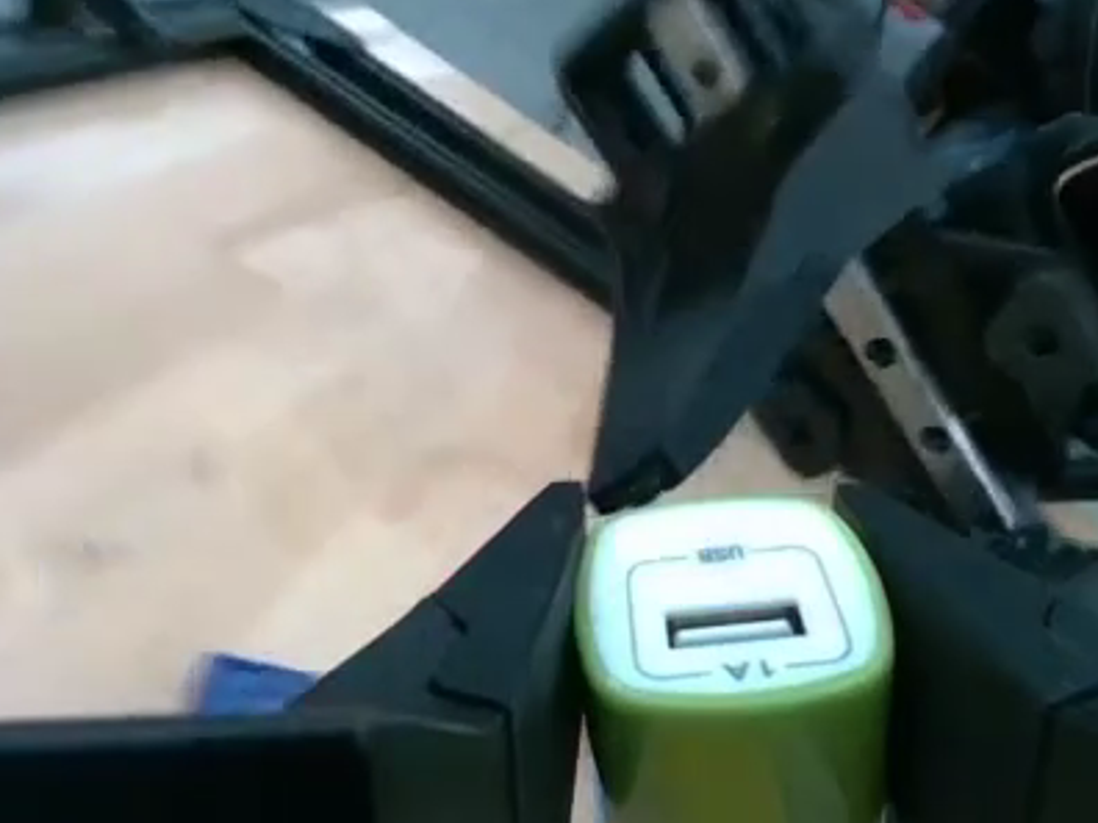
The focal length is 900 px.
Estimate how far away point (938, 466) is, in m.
0.172
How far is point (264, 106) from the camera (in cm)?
52.2
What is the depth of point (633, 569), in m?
0.087
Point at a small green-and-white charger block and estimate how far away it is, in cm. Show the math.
Position in the image: (736, 624)
Endpoints: (586, 673), (891, 673)
Apparent size = 891 - 586 = 305 px
Physical size ≈ 2.6 cm
Distance from the camera = focal length × physical size / apparent size = 900 × 2.6 / 305 = 7.7 cm
